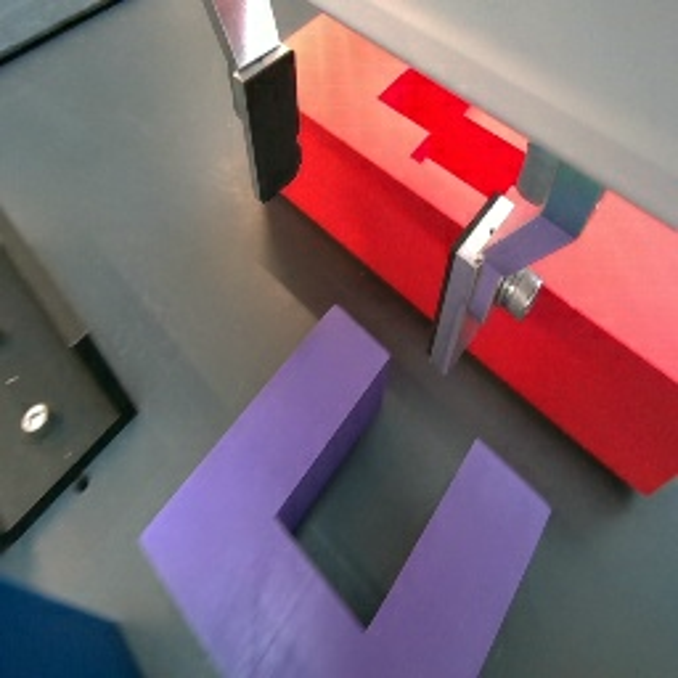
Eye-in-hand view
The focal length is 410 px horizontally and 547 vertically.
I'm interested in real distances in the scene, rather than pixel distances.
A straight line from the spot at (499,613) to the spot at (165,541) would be 4.2 inches long.
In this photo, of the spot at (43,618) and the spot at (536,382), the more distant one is the spot at (536,382).
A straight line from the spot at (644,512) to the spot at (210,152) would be 10.7 inches long.
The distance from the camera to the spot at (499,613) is 5.0 inches.
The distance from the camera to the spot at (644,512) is 6.7 inches.
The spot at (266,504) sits 5.5 inches from the camera.
